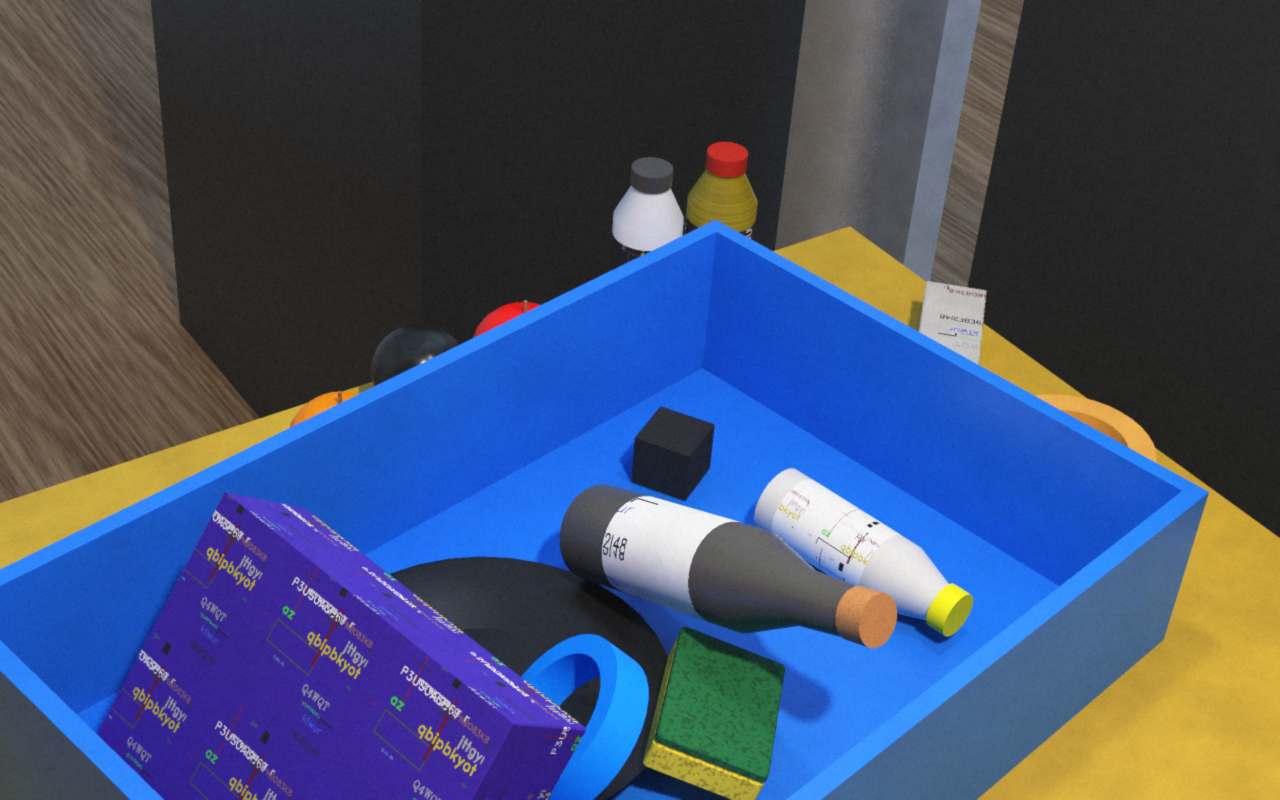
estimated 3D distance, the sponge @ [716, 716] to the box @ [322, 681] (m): 0.24
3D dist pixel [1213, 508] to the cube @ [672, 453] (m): 0.38
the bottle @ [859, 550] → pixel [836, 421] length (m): 0.16
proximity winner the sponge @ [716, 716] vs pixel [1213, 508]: sponge @ [716, 716]
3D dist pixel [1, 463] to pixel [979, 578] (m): 1.80
